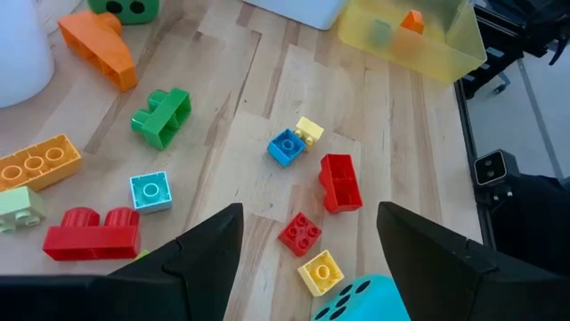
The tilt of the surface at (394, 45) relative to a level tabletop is 89 degrees.
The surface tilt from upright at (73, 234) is 85 degrees.
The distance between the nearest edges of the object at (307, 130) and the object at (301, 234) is 8.5 centimetres.
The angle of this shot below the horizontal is 58 degrees.
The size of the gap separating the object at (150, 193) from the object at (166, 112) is 3.2 centimetres.
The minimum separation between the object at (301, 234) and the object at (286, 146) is 5.8 centimetres.
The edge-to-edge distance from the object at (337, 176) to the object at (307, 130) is 2.2 centimetres.
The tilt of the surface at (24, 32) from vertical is 10 degrees.
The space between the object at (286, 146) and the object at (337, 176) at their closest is 2.6 centimetres.
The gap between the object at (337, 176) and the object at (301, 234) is 2.2 centimetres.
